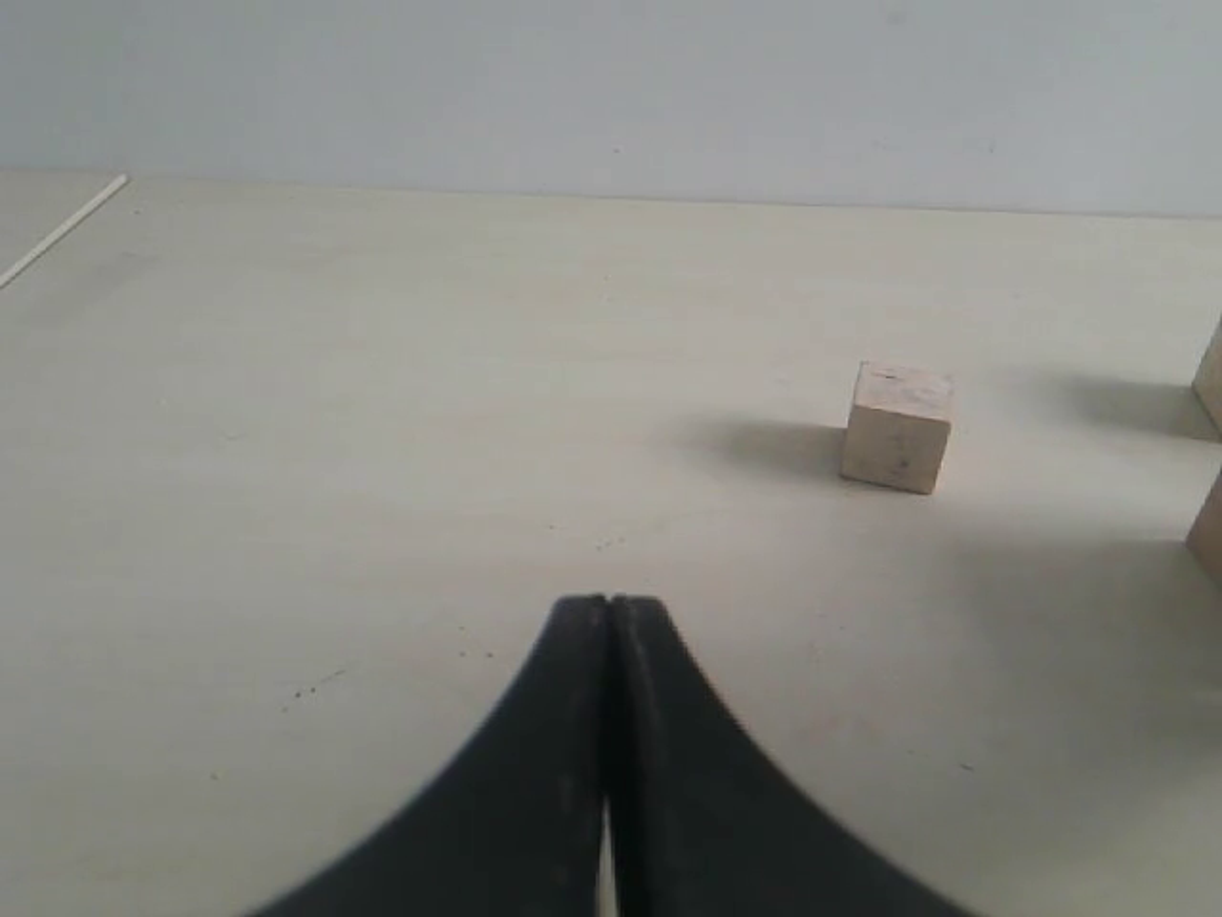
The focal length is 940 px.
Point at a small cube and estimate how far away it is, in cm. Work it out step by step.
Position in the image: (900, 426)
Opposite edges: (886, 486), (910, 370)
Size in the image = sqrt((910 - 886)^2 + (486 - 370)^2) = 118 px
Physical size ≈ 5.2 cm
Distance = focal length * physical size / size in the image = 940 * 5.2 / 118 = 41.4 cm
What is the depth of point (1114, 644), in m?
0.344
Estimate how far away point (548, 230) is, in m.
0.622
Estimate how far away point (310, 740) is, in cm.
30.6
